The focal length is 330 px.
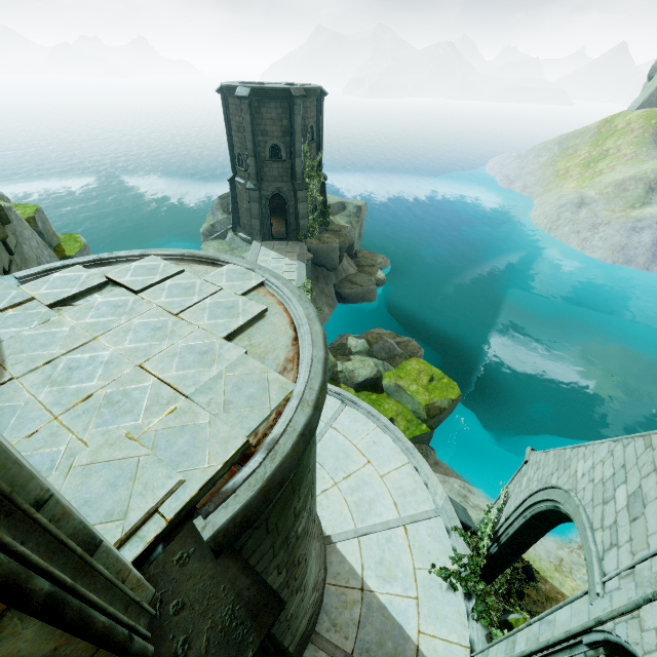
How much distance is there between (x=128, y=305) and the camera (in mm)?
4871

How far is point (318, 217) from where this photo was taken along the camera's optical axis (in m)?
27.7

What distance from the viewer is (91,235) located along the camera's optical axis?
60812mm

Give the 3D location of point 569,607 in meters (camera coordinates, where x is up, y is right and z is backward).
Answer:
(-4.06, 3.51, -4.79)

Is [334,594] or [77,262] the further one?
[334,594]

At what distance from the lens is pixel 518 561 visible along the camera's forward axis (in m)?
12.3

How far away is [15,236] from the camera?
9.73 meters

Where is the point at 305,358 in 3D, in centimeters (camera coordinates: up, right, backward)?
(-38, -29, -411)

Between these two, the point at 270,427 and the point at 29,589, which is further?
the point at 270,427

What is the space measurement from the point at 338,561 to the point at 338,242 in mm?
22252

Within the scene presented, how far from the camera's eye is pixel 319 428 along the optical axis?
12.6 m

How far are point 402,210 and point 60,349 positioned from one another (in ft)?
229

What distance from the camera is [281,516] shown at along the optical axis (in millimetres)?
3924

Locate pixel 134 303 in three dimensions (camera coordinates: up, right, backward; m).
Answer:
(0.38, -2.90, -4.92)

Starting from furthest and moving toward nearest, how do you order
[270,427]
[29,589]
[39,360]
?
[39,360]
[270,427]
[29,589]

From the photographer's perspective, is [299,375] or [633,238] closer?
[299,375]

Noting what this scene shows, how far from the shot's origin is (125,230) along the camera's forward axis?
2463 inches

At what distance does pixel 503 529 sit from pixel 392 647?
4.26 metres

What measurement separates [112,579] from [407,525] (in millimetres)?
10235

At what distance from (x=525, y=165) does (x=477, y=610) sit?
72.7 m

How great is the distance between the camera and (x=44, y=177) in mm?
79062

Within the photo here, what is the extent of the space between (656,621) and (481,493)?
1419 cm

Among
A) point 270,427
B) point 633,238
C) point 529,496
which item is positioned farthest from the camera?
point 633,238
